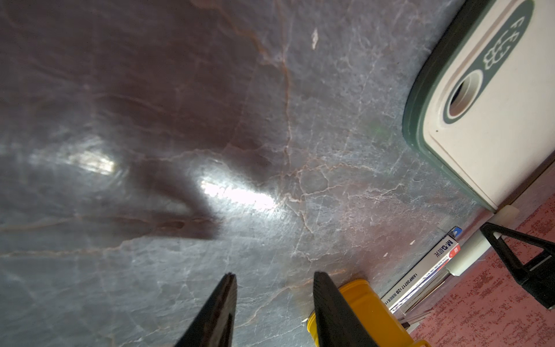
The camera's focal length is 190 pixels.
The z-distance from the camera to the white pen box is 0.29 m.
